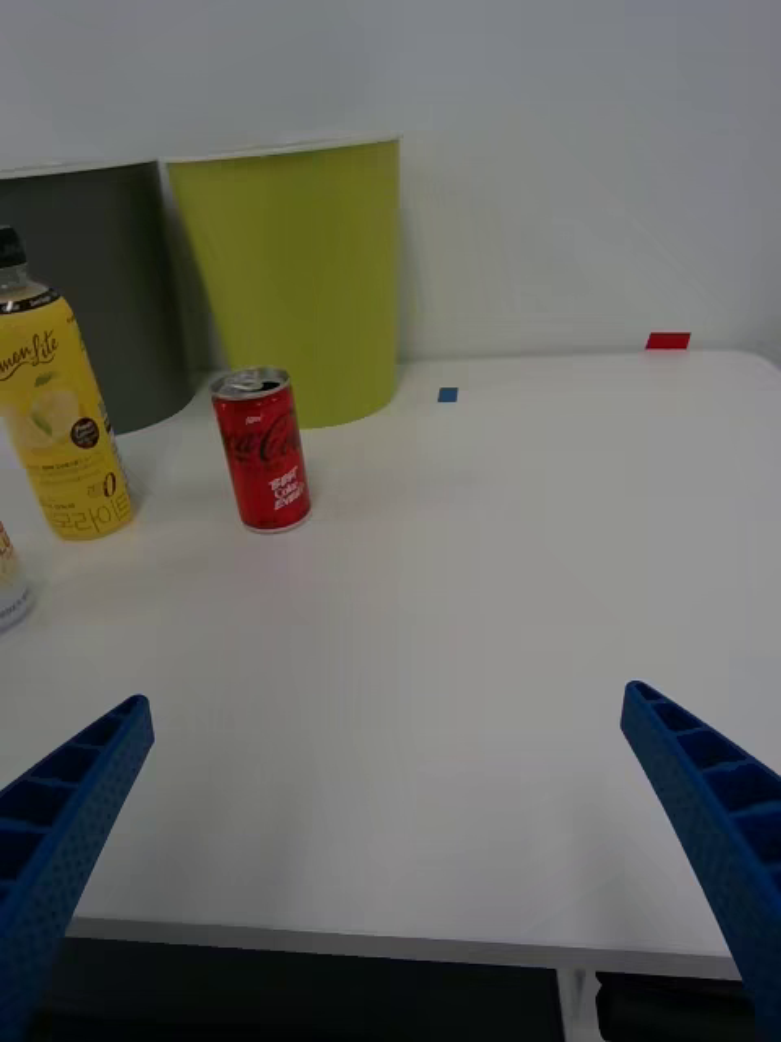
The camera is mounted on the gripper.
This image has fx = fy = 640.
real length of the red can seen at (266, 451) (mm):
113
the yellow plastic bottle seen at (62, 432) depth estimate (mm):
413
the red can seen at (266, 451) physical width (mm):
51
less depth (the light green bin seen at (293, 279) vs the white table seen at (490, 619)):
white table
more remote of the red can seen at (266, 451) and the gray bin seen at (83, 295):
gray bin
